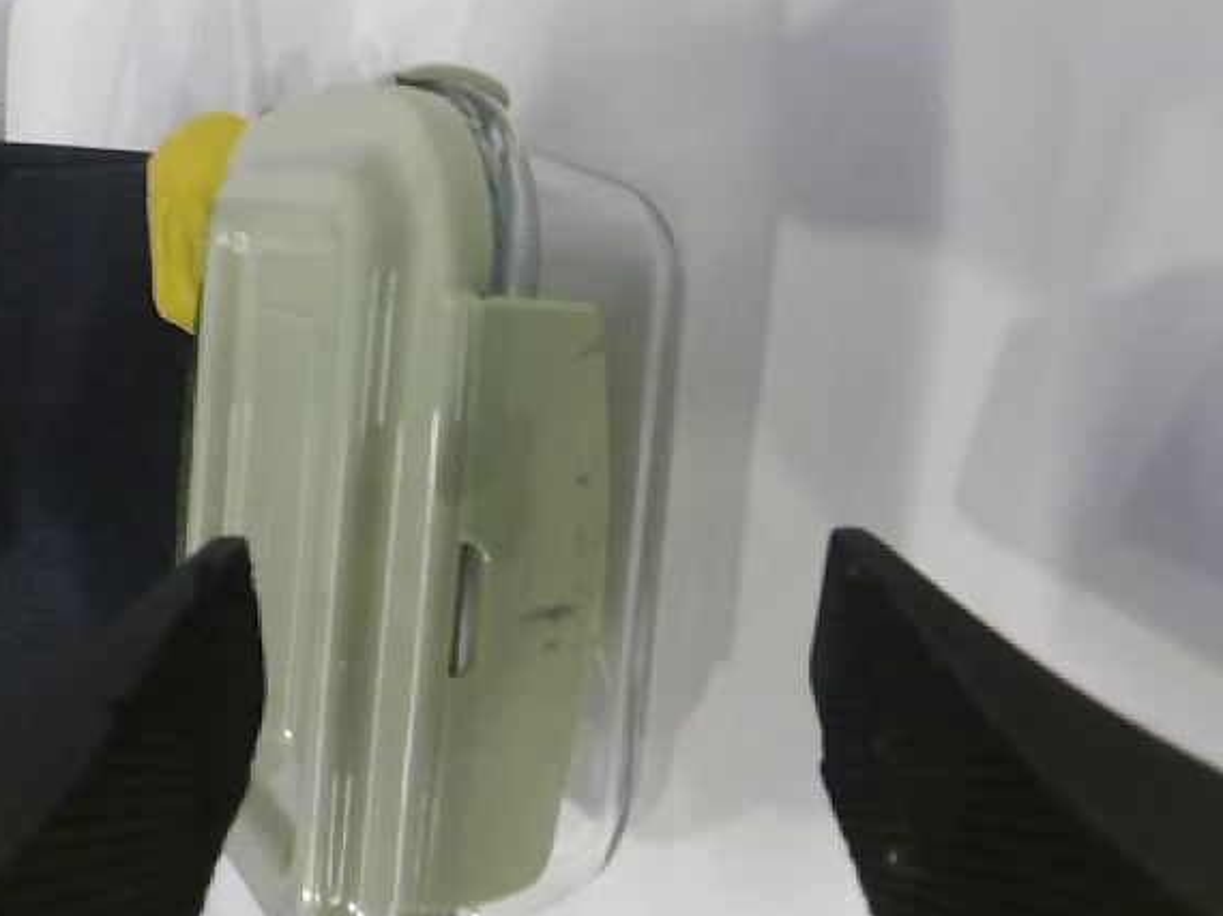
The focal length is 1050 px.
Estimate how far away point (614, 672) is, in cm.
19.2
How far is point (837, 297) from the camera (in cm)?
15.9
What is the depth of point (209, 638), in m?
0.101
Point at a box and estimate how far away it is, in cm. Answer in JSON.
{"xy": [406, 528], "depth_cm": 14.5}
